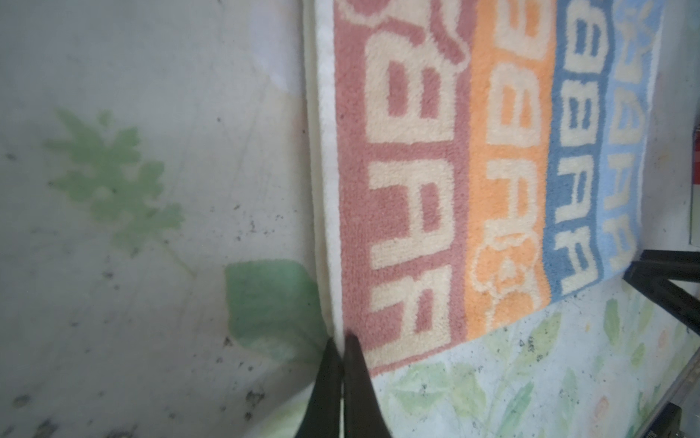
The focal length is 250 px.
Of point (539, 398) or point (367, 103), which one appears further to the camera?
point (539, 398)

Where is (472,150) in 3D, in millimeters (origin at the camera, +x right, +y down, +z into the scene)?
(52, -27, 107)

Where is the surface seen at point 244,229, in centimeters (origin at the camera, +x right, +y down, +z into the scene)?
(-3.3, 0.3, 7.9)

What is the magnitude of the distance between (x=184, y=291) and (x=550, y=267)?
185 mm

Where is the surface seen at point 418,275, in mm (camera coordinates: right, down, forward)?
(29, 22, 108)

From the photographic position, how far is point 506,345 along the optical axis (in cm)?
15.4

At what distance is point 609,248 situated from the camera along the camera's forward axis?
0.188m

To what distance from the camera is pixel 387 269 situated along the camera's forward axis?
10.1 cm

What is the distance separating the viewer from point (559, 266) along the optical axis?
0.157 meters

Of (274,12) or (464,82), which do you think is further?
(464,82)

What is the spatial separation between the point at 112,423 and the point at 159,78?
89mm

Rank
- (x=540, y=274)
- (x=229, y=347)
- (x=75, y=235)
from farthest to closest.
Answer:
1. (x=540, y=274)
2. (x=229, y=347)
3. (x=75, y=235)

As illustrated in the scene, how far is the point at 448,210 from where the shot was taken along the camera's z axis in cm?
10.7

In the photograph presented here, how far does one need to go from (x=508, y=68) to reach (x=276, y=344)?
5.55 inches

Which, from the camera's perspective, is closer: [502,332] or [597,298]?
[502,332]

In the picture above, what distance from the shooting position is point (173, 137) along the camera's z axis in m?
0.067

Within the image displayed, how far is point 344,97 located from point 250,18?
34mm

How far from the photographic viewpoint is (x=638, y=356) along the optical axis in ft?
0.883

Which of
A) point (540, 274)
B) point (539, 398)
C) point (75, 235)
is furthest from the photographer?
point (539, 398)

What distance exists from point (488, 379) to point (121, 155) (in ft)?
0.630

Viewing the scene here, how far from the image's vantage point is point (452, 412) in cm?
13.8

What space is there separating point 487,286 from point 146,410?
139mm

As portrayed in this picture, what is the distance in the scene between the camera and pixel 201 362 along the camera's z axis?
7.8 cm
